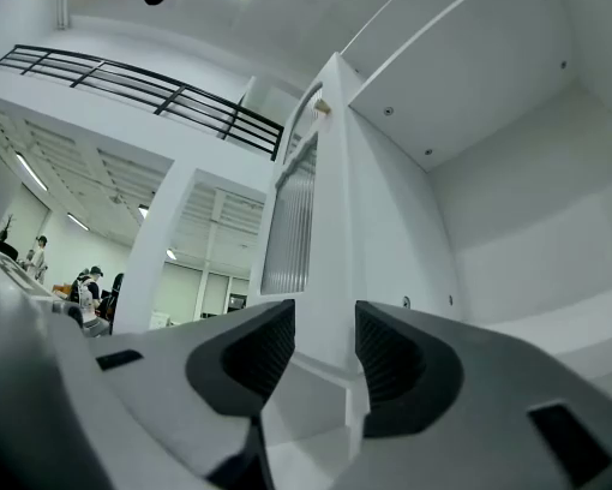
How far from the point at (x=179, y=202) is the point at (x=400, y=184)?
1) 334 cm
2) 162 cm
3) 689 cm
2
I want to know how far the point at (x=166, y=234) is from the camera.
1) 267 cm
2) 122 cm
2
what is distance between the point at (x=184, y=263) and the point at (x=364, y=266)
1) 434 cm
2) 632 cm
2
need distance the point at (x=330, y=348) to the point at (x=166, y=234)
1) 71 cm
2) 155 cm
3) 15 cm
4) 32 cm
2
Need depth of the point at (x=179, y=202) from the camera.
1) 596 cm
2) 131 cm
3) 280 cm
2
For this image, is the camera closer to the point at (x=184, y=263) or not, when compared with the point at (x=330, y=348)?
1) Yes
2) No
2
